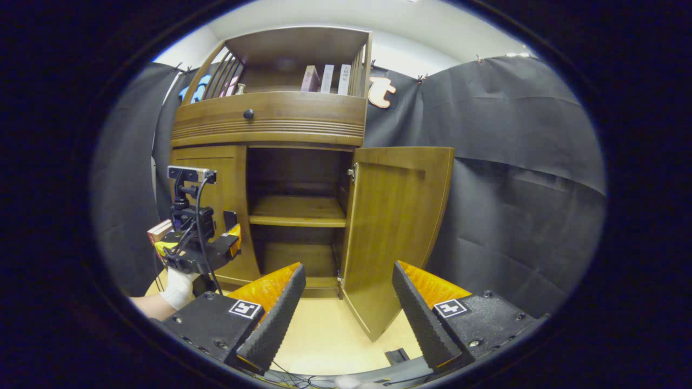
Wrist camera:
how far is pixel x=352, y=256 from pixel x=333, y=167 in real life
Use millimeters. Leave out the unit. 487
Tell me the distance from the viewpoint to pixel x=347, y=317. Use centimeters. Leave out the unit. 46.8
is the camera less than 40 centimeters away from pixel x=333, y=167 No.
